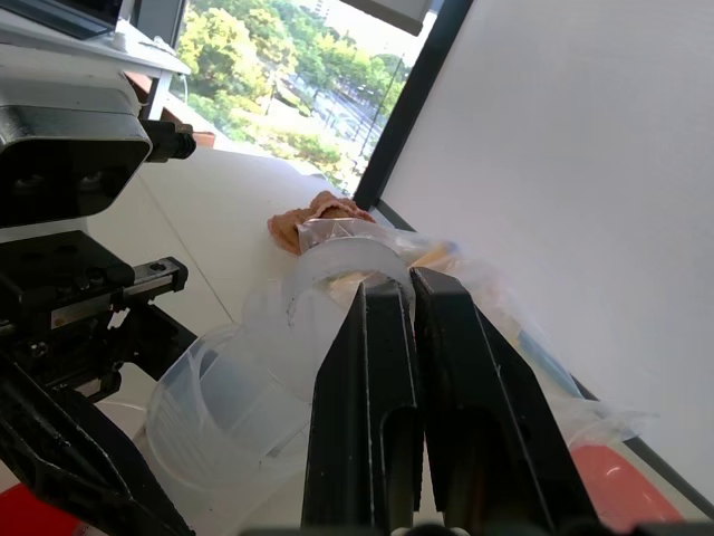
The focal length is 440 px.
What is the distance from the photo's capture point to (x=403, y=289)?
8.1 cm

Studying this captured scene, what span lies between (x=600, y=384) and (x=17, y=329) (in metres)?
0.676

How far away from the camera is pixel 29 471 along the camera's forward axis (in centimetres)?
10.6

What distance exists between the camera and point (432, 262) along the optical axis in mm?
594

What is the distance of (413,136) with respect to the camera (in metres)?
0.915

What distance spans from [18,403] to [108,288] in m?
0.043

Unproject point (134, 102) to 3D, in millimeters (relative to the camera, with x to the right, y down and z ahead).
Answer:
(-63, -48, 127)

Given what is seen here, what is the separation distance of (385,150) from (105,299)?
854 mm

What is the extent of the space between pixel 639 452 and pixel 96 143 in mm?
693

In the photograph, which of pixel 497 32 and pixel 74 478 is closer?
pixel 74 478

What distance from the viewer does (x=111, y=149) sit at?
0.117 m

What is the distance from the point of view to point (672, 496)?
0.523m

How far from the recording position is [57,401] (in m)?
0.124

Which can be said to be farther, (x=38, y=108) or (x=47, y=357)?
(x=47, y=357)

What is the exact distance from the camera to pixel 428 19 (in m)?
0.936

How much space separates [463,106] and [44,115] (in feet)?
2.683

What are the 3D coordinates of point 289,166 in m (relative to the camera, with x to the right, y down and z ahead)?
(-0.130, -0.217, 0.948)

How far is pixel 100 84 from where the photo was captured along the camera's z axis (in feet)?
0.385

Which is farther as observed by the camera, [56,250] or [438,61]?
[438,61]

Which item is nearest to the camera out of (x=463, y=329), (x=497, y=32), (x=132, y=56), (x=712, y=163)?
(x=463, y=329)

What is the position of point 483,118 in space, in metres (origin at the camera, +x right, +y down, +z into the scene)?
(0.238, -0.265, 0.782)

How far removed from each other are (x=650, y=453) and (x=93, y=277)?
675 mm

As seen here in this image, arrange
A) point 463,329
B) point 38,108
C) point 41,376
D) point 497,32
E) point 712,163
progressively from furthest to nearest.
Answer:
point 497,32 → point 712,163 → point 41,376 → point 38,108 → point 463,329
